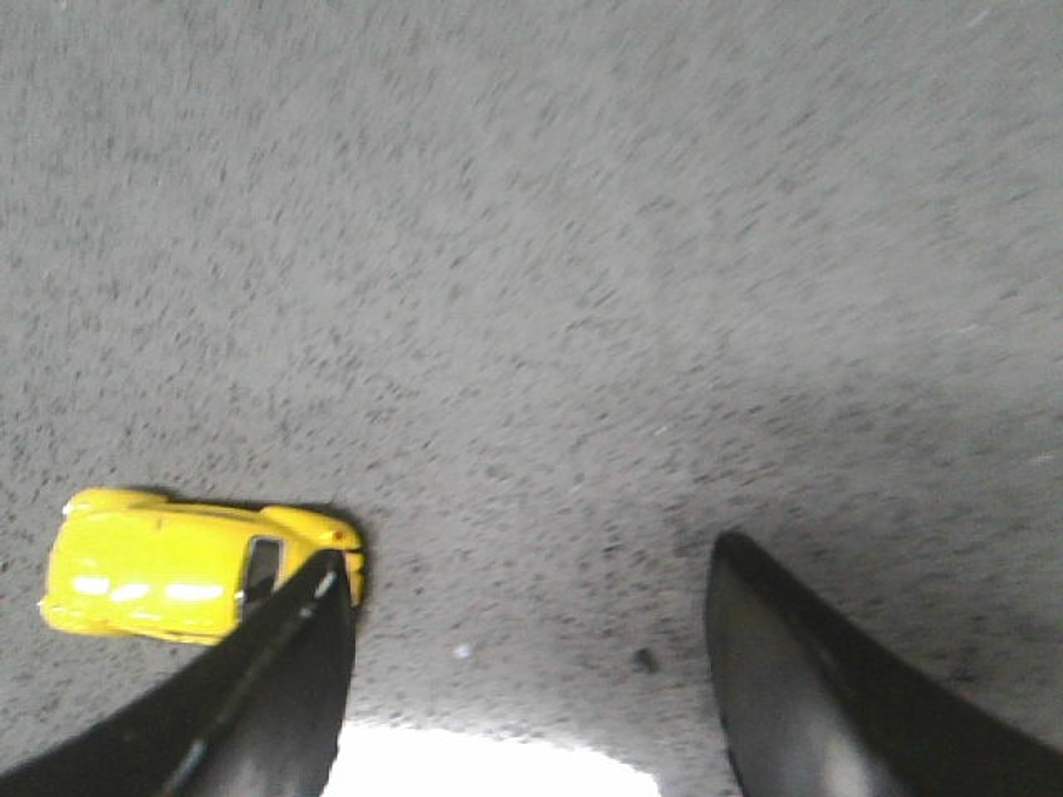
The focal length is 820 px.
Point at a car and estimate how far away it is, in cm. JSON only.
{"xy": [142, 563], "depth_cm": 25.5}
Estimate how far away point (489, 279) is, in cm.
29.7
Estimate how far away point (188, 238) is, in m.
0.326
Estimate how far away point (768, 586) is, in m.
0.097
